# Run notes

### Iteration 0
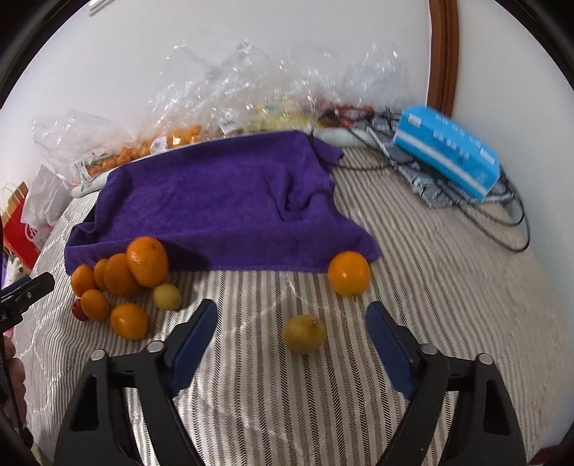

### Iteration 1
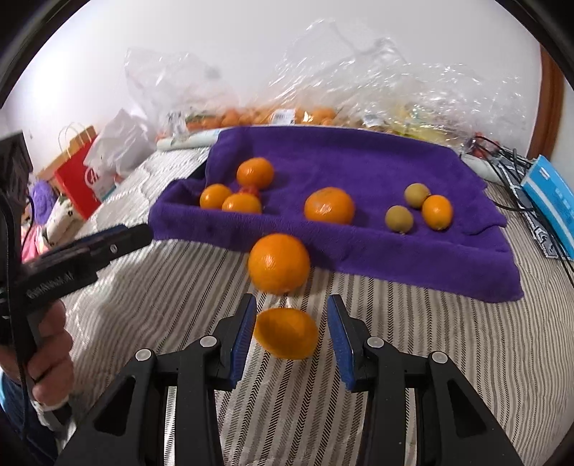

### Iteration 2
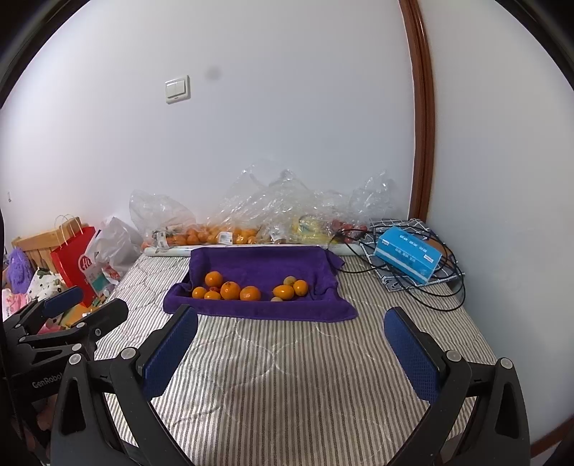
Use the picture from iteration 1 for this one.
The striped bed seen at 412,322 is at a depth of 134mm.
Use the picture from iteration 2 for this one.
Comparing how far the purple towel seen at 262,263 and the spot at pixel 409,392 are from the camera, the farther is the purple towel seen at 262,263.
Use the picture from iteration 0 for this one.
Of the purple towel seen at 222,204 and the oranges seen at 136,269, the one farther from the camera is the purple towel.
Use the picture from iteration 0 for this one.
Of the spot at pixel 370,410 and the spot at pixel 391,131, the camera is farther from the spot at pixel 391,131.
